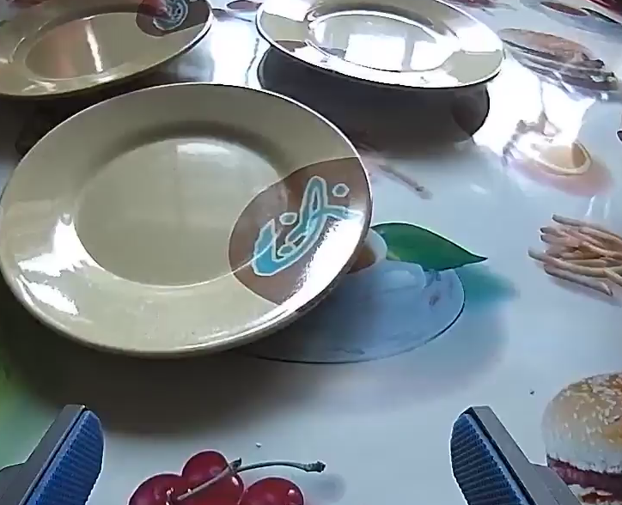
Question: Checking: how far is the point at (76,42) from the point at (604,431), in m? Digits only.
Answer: 0.336

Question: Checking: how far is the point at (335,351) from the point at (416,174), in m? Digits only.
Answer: 0.099

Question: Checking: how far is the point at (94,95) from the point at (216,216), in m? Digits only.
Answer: 0.119

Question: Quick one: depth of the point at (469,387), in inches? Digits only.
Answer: 6.5

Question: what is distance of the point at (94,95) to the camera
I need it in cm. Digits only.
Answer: 25.7

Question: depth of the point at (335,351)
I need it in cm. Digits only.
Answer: 17.1

